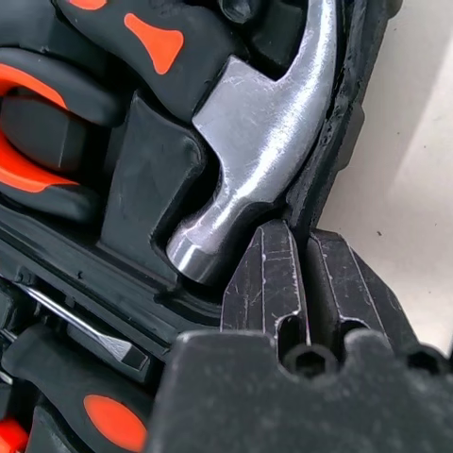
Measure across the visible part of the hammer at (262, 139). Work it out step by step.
Real size ≈ 3.2 cm
Opposite edges: (204, 104), (302, 163)
Size in the image = √((302 − 204)² + (163 − 104)²) = 114 px
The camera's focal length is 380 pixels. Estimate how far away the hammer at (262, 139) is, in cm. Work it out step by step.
Depth = focal length × real size ÷ size in the image = 380 × 3.2 ÷ 114 = 10.7 cm
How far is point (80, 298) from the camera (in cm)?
12.3
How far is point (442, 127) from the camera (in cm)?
11.1
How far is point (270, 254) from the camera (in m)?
0.083
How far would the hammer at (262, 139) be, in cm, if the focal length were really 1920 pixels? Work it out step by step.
Depth = focal length × real size ÷ size in the image = 1920 × 3.2 ÷ 114 = 53.9 cm
